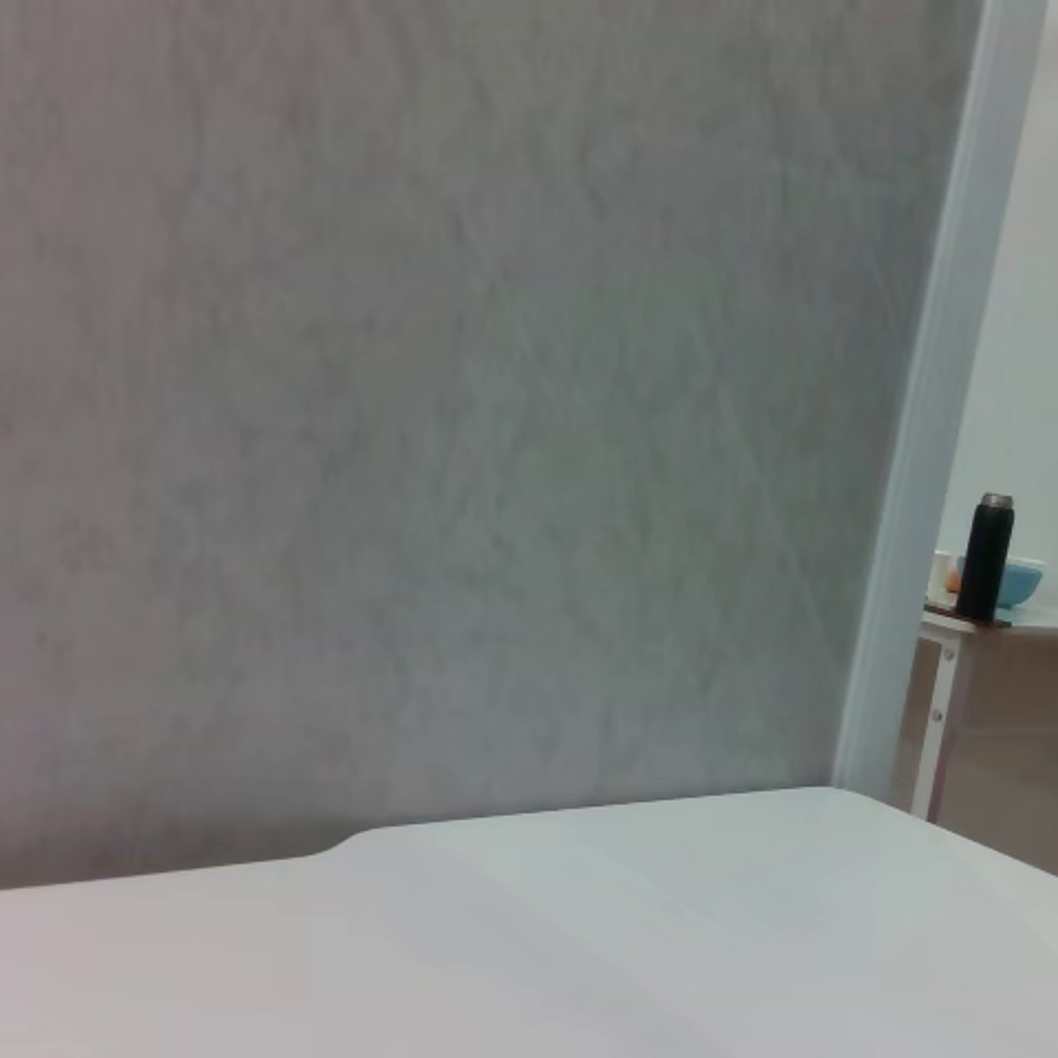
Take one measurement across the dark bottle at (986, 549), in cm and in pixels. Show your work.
Physical size ≈ 20.1 cm
Edge pixels: (972, 618), (999, 493)
Apparent size = √((999 − 972)² + (618 − 493)²) = 128 px
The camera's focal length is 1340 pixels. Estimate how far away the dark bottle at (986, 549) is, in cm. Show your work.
Distance = focal length × physical size / apparent size = 1340 × 20.1 / 128 = 210.4 cm
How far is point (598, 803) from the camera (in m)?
0.802
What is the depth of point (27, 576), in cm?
55.4
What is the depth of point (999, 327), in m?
2.614
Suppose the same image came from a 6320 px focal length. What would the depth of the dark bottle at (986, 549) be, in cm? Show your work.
Distance = focal length × physical size / apparent size = 6320 × 20.1 / 128 = 992.4 cm
